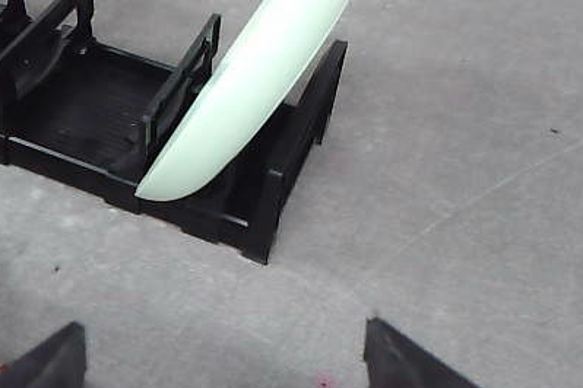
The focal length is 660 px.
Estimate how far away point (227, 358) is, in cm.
34.4
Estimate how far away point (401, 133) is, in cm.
45.7
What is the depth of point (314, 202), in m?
0.41
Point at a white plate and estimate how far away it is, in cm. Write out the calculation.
Position in the image: (282, 37)
Edges: (243, 31), (302, 72)
Apparent size = √((302 - 243)² + (72 - 31)²) = 72 px
Actual size ≈ 3.1 cm
Distance = focal length · actual size / apparent size = 660 · 3.1 / 72 = 28.4 cm
